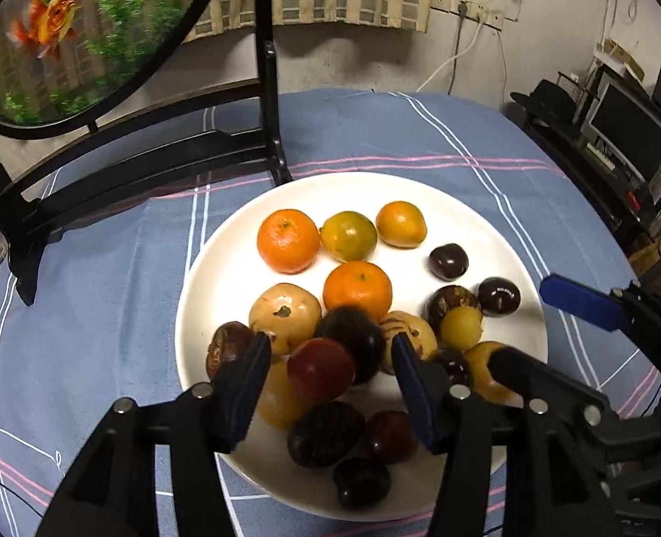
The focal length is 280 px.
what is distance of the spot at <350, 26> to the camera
Depth: 61.4 centimetres.
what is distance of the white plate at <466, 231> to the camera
Depth: 21.8 centimetres.
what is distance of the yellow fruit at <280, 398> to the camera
Depth: 13.1 centimetres.
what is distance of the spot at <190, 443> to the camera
Depth: 5.3 centimetres.
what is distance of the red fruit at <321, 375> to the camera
Depth: 10.7 centimetres.
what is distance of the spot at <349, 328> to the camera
Depth: 13.6 centimetres.
